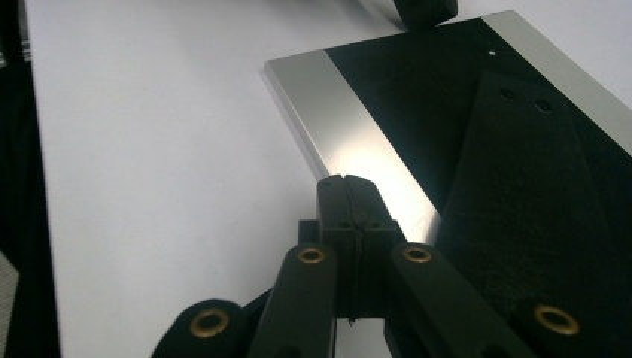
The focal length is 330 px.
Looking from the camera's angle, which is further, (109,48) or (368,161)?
(109,48)

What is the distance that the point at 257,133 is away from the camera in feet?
0.42

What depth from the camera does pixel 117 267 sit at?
0.10m

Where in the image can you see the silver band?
(351,126)

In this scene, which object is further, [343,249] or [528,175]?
[528,175]

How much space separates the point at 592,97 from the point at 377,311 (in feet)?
0.58

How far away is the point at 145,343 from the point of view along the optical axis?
8.8 cm

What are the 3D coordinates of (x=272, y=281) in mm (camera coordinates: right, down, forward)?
(-14, 32, 101)

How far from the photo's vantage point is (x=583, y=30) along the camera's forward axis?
204mm

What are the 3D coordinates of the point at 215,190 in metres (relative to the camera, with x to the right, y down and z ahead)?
(-0.035, 0.004, 0.114)

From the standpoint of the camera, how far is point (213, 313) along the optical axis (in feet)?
0.18

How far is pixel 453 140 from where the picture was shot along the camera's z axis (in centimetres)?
12.9

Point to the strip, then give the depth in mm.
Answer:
[523,179], 116 mm

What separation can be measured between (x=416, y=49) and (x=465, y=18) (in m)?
0.06

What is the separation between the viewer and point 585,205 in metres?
0.11

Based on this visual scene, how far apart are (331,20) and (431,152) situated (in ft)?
0.32

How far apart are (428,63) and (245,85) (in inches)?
3.67

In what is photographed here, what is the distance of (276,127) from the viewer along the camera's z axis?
0.13 m

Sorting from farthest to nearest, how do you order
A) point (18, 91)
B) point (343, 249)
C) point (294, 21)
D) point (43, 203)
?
point (18, 91) → point (294, 21) → point (43, 203) → point (343, 249)
